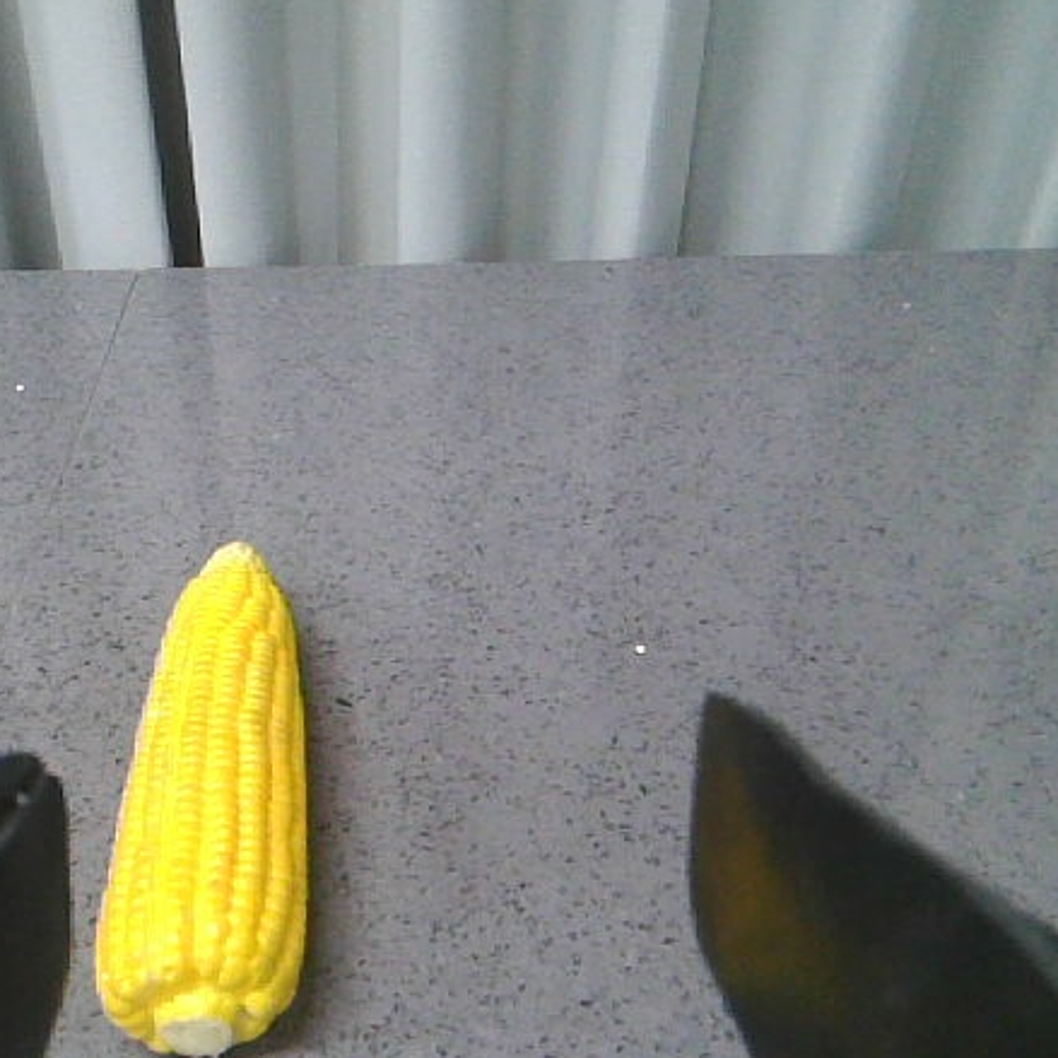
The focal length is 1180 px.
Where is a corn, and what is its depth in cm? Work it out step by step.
Pixel: (210, 798)
Edge pixels: (125, 784), (310, 817)
Apparent size = √((310 − 125)² + (817 − 784)²) = 188 px
Physical size ≈ 5.0 cm
Distance from the camera = focal length × physical size / apparent size = 1180 × 5.0 / 188 = 31.4 cm
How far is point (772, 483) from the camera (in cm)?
49.6
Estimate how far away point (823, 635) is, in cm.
41.8
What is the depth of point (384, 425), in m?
0.54
